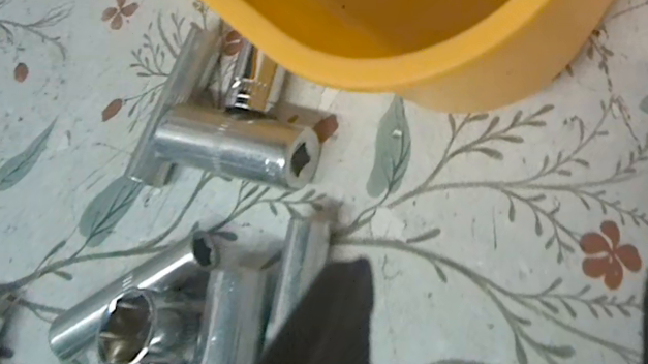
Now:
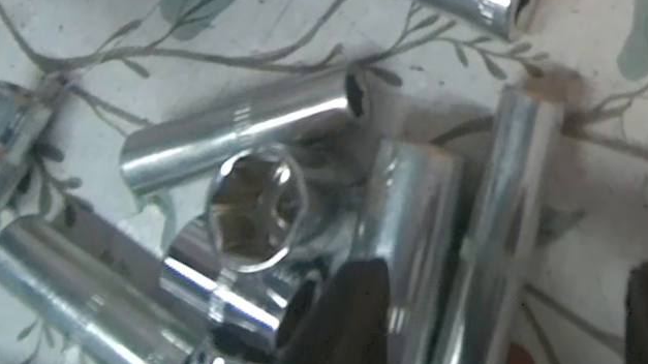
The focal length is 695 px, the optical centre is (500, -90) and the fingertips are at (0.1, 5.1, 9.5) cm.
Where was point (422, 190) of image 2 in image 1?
[240, 298]
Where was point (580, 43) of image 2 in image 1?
[344, 181]
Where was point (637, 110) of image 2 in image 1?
[378, 215]
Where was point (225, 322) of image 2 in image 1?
out of view
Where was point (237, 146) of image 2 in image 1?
[126, 304]
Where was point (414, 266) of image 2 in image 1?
[238, 348]
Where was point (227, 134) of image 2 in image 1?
[119, 295]
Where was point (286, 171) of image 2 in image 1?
[149, 304]
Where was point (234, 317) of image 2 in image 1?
out of view
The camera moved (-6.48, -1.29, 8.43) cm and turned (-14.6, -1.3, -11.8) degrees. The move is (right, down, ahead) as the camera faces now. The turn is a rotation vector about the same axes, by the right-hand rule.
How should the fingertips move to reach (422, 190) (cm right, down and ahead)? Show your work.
In image 1: (240, 298)
Lens distortion: small
With the camera's turn undone = (240, 298) rotated by (14.6, 1.3, 11.8) degrees = (231, 38)
Shift in x = 231 - 422 = -191 px
Pixels from centre = 231 - 500 = -269 px
Depth = (focal length · move right - pixels from centre · move ahead) / shift = (695 · (-6.48) - (-269) · 8.43) / (-191) = (-4503.6 - (-2267.67)) / (-191) = -2235.93 / (-191) = 11.7 cm
Right of the camera ≈ -1.3 cm
Down from the camera ≈ 4.4 cm
Offset = (right, down, depth) - fingertips = (-1.3, 4.4, 11.7) - (0.1, 5.1, 9.5) = (-1.4, -0.7, 2.2) cm
If I closed now, would that point be between the fingertips? no
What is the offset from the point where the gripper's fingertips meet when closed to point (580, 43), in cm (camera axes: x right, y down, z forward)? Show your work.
In image 1: (344, 181)
Lens distortion: small
With the camera's turn undone = (344, 181) rotated by (14.6, 1.3, 11.8) degrees = (337, -41)
Shift in x = 337 - 580 = -243 px
Pixels from centre = 337 - 500 = -163 px
Depth = (focal length · move right - pixels from centre · move ahead) / shift = (695 · (-6.48) - (-163) · 8.43) / (-243) = (-4503.6 - (-1374.09)) / (-243) = -3129.51 / (-243) = 12.9 cm
Right of the camera ≈ 1.5 cm
Down from the camera ≈ 2.3 cm
Offset = (right, down, depth) - fingertips = (1.5, 2.3, 12.9) - (0.1, 5.1, 9.5) = (1.4, -2.8, 3.4) cm
If I closed now, would that point be between the fingertips? no
